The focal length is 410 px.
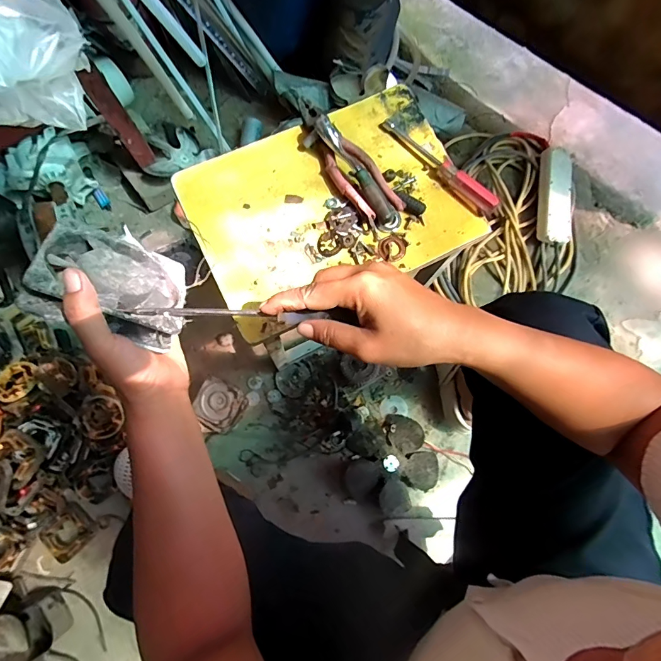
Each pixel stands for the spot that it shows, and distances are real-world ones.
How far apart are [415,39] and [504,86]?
0.892 feet

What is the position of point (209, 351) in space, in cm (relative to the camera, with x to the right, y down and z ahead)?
(-26.2, 4.6, 89.3)

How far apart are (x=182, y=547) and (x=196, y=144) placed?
90.6cm

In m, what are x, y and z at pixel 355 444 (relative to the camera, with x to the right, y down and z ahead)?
(0.053, 0.236, 0.852)

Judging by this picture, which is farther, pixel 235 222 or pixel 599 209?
pixel 599 209

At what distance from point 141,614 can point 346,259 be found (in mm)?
387

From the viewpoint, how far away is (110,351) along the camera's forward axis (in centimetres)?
30.0

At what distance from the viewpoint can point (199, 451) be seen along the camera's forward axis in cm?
35.1

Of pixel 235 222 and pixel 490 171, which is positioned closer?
pixel 235 222

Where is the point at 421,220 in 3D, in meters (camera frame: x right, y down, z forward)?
(0.113, -0.136, 0.510)

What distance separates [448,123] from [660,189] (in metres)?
0.59

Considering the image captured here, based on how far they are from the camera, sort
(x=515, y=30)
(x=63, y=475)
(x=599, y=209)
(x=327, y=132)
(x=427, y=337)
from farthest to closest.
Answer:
(x=599, y=209), (x=515, y=30), (x=63, y=475), (x=327, y=132), (x=427, y=337)

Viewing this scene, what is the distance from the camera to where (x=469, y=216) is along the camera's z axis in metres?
0.51

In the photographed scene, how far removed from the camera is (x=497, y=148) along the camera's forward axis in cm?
102.3

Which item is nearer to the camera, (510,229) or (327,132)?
(327,132)

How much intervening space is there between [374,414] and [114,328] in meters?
0.65

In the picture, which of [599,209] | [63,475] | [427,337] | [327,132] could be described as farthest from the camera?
[599,209]

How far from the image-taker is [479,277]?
3.199 feet

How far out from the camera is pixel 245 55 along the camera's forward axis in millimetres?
922

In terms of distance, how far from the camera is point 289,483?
0.85m

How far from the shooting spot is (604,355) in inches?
13.51

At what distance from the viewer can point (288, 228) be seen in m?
0.50

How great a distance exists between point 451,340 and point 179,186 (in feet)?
1.23
